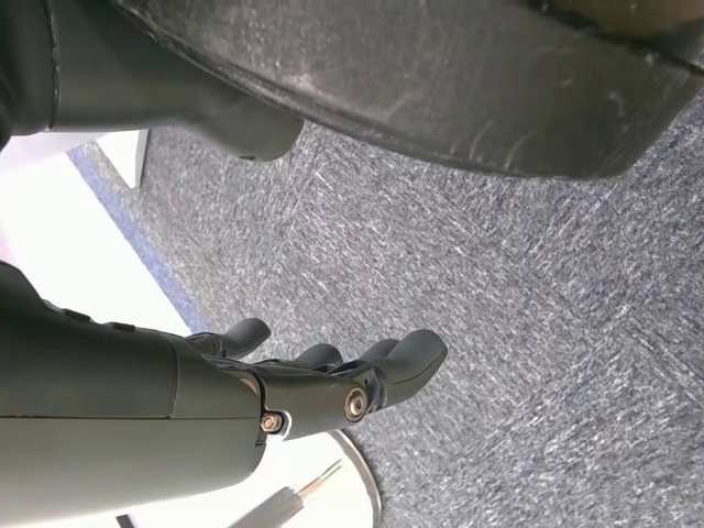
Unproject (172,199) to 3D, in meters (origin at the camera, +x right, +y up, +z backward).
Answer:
(-0.295, 0.105, -0.787)

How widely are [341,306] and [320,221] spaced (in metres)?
0.11

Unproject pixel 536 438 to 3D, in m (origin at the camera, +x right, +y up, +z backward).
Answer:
(0.182, -0.173, -0.502)

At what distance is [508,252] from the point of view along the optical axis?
1.538 feet

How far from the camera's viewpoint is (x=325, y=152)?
1.867ft

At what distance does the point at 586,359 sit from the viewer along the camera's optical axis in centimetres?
45.2

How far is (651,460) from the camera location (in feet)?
1.45

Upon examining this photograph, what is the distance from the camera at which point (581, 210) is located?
42.2 centimetres

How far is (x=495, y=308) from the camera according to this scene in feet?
1.61

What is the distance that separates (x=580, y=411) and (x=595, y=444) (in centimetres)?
3.3

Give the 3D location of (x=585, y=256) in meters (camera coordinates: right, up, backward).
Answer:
(0.197, 0.006, -0.430)

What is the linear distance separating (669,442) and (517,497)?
169mm

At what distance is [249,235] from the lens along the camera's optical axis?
689mm

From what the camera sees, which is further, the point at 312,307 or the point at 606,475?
the point at 312,307

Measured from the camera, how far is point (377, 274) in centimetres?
56.7

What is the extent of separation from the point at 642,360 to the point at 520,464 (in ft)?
0.57

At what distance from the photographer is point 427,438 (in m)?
0.59

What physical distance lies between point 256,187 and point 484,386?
375mm

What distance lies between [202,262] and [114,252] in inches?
8.65

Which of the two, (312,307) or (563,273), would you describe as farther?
(312,307)

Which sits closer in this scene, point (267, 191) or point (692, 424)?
point (692, 424)
